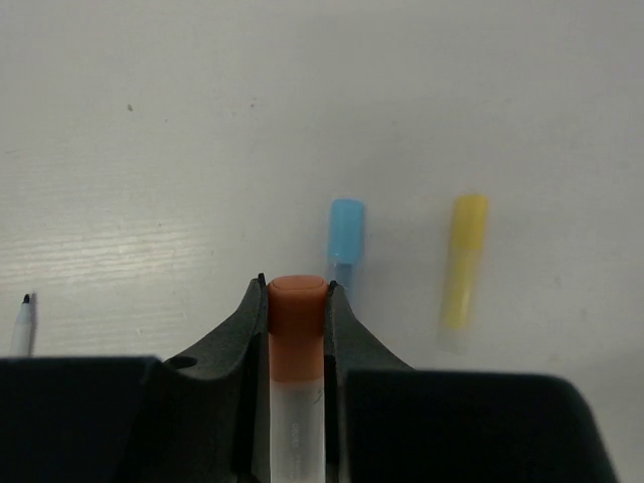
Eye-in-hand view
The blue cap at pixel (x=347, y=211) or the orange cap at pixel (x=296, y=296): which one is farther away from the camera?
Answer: The blue cap
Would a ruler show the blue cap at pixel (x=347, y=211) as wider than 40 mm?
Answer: No
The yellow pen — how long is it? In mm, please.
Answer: 119 mm
